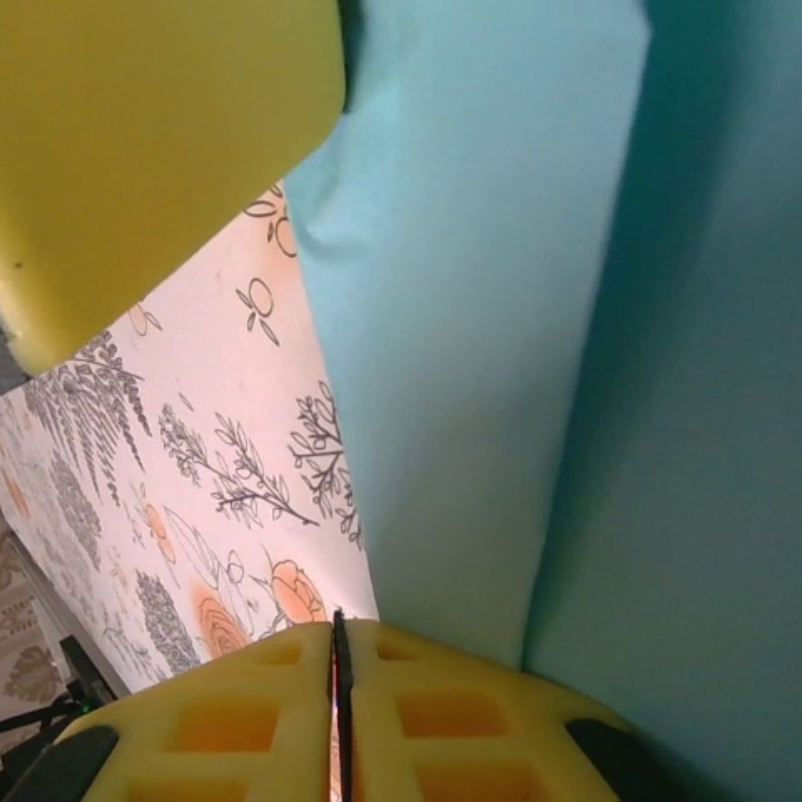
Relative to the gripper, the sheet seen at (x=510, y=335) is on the right.
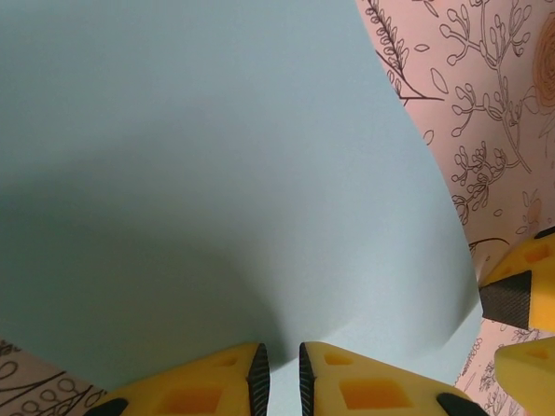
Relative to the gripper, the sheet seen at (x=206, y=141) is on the left.
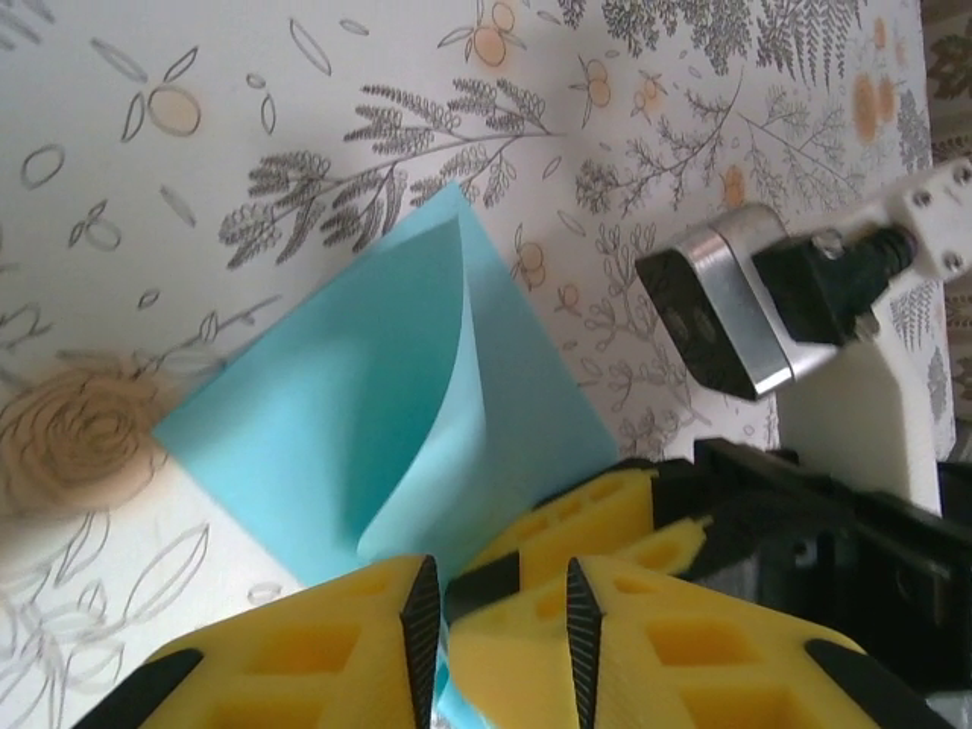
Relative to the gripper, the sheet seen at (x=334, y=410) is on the left.
